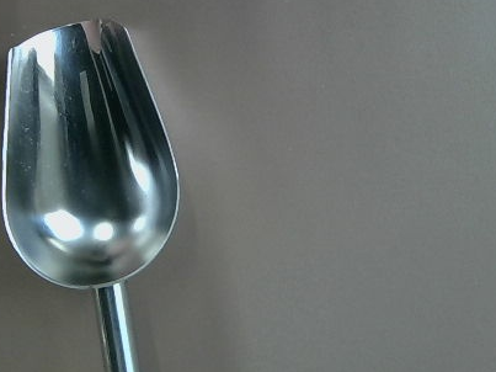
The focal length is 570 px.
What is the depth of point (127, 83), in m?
0.310
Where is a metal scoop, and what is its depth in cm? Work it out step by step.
Location: (90, 182)
Opposite edges: (5, 222), (172, 222)
Apparent size = 172 - 5 = 167 px
Physical size: about 9.1 cm
Depth = focal length * physical size / apparent size = 570 * 9.1 / 167 = 31.1 cm
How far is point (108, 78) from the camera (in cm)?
31.4
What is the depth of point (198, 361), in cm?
34.1
